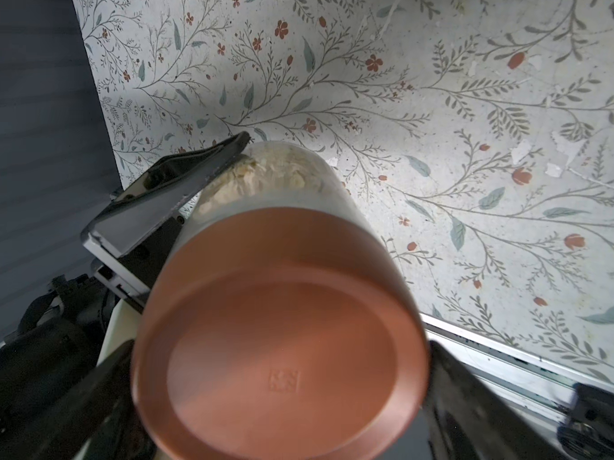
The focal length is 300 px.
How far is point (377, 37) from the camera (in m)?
0.26
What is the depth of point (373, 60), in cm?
26.9
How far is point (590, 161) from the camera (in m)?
0.21
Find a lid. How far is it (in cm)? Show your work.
Position in the image: (281, 364)
Endpoints: (138, 333), (423, 333)
Size in pixels = 423 − 138 = 285 px
Actual size ≈ 7.1 cm
Depth = focal length × actual size ÷ size in pixels = 300 × 7.1 ÷ 285 = 7.5 cm
